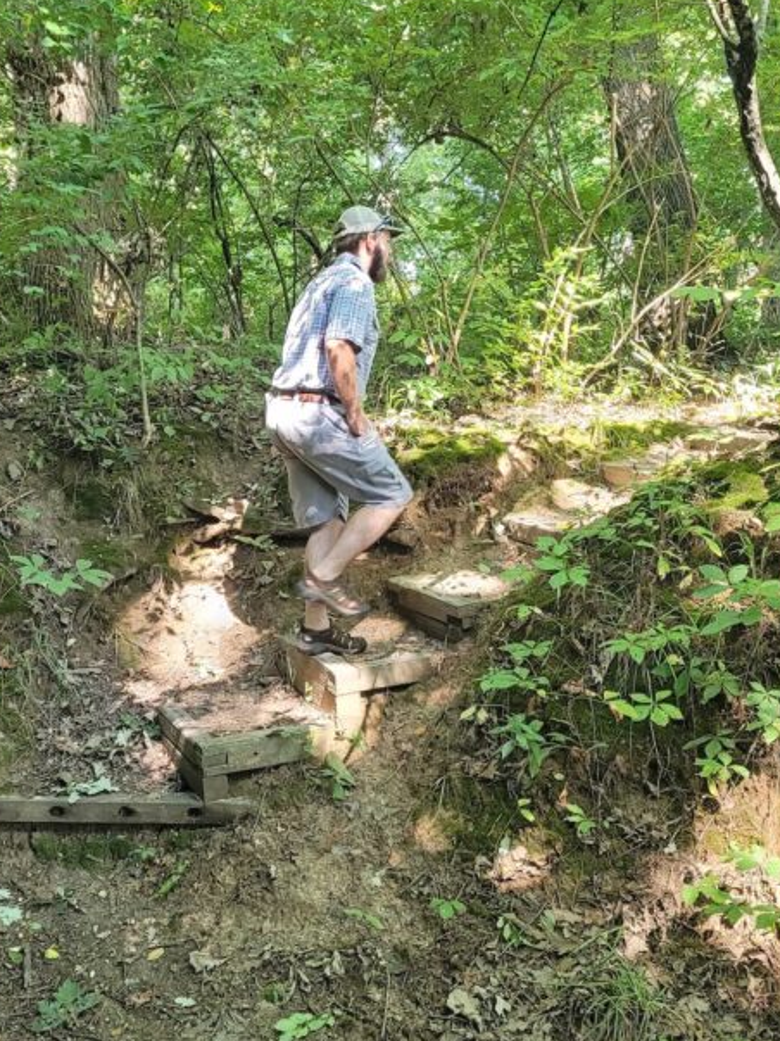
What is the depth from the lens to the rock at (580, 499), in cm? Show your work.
Edge pixels: (549, 487), (618, 505)
Actual size across the view: about 42.1 cm
Size in the image = sqrt((618 - 549)^2 + (505 - 487)^2) = 71 px
Focal length: about 940 px
Distance = focal length * actual size / size in the image = 940 * 42.1 / 71 = 557.4 cm
